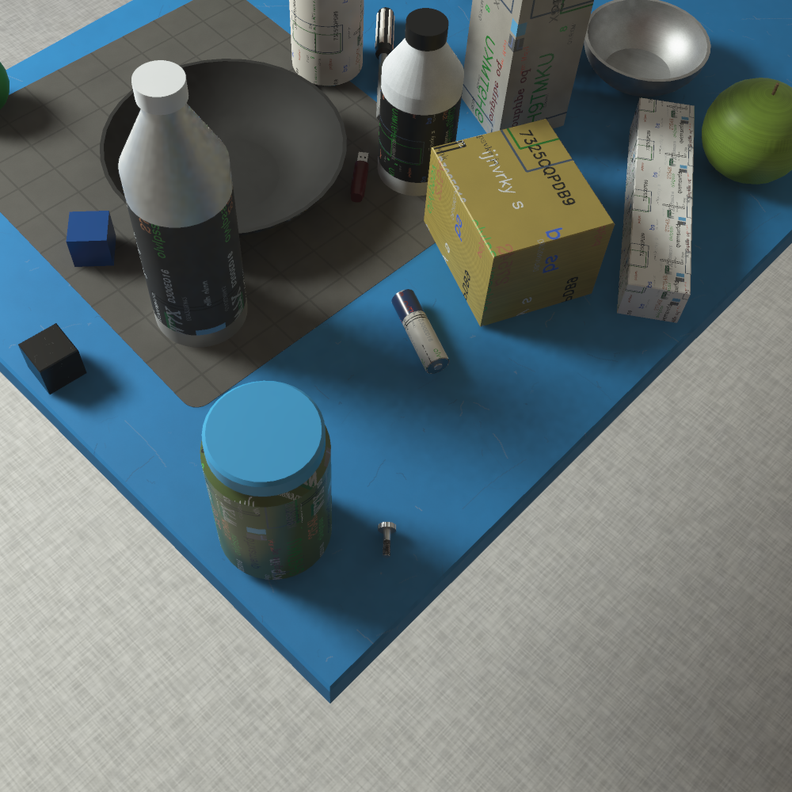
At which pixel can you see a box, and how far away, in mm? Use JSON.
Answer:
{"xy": [515, 221], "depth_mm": 715}

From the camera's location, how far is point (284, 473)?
550mm

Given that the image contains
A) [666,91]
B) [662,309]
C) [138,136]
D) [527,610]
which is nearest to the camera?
[138,136]

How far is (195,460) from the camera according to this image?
0.70 metres

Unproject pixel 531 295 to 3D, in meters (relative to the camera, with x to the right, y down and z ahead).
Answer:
(0.099, -0.073, 0.755)

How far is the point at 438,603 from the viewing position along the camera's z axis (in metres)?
1.62

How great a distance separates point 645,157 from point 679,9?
18.5cm

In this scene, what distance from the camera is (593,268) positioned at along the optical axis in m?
0.76

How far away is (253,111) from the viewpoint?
33.69 inches

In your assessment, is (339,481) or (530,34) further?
(530,34)

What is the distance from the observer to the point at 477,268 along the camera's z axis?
734 mm

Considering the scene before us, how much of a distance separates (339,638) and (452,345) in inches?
9.18

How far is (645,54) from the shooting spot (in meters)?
0.93

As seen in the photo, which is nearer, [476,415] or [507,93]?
[476,415]

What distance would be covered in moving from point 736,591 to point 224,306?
1209 mm

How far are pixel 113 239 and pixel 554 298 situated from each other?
0.33 meters

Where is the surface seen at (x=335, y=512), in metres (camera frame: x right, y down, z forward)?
(-0.040, 0.076, 0.681)

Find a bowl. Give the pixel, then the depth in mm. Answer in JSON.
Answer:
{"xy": [645, 46], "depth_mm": 932}

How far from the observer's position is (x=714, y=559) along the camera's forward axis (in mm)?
1685
